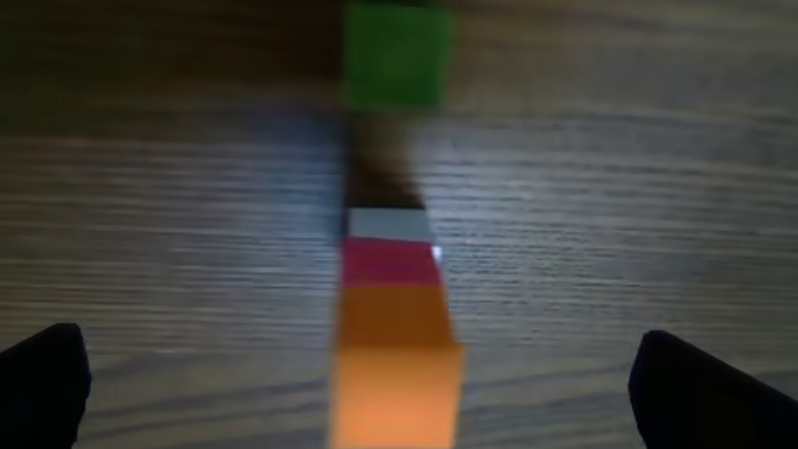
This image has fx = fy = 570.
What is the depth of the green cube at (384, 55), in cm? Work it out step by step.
Actual size ~ 2.7 cm
Edges: (343, 55), (449, 55)
Size in pixels = 449 - 343 = 106 px
Depth = focal length * actual size / size in pixels = 570 * 2.7 / 106 = 14.5 cm
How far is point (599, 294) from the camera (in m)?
0.195
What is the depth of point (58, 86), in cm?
17.1
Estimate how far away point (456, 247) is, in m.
0.189
